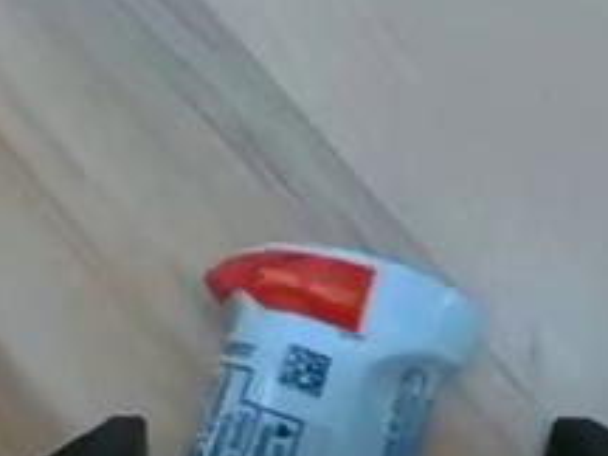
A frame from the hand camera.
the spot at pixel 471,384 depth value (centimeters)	10.6
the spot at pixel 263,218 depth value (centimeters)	11.5
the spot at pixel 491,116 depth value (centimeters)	11.4
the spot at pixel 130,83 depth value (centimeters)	12.1
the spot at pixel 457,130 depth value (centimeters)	11.4
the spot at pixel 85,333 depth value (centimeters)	11.4
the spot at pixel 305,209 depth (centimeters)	11.4
